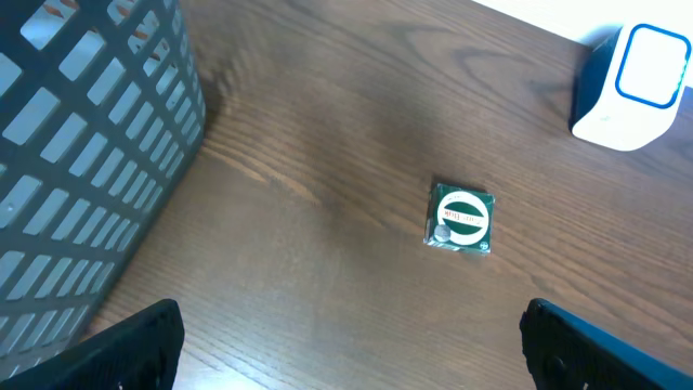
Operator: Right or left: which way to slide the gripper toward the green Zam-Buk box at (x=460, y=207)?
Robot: right
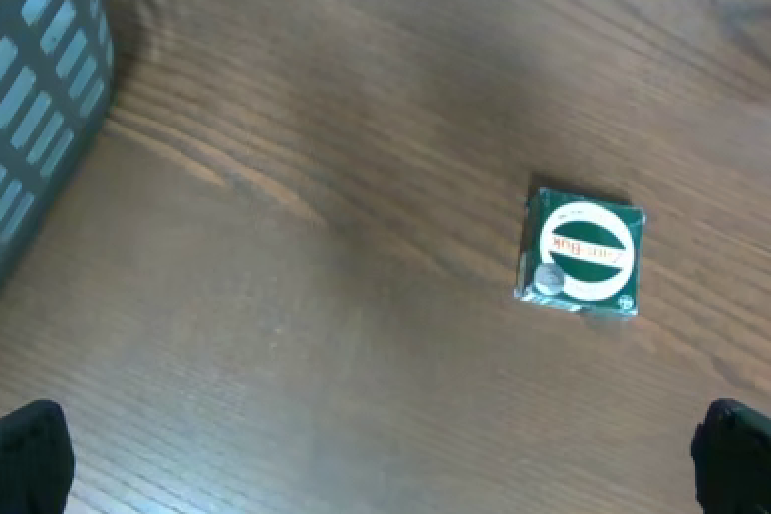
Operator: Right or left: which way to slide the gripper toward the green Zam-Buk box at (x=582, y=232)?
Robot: right
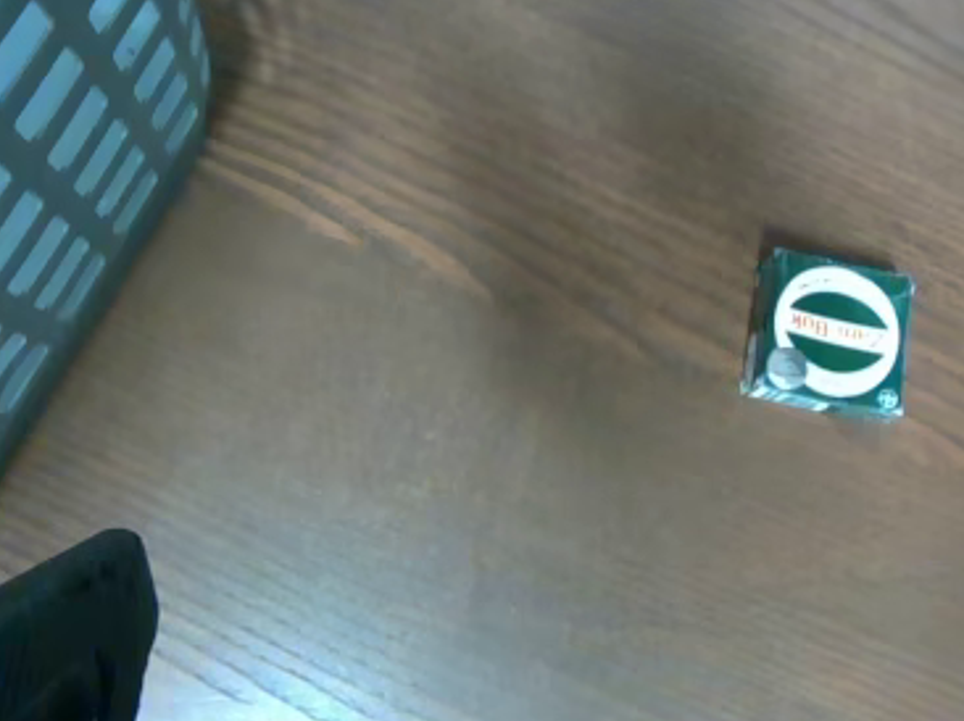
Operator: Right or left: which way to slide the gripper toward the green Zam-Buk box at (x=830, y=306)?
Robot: right
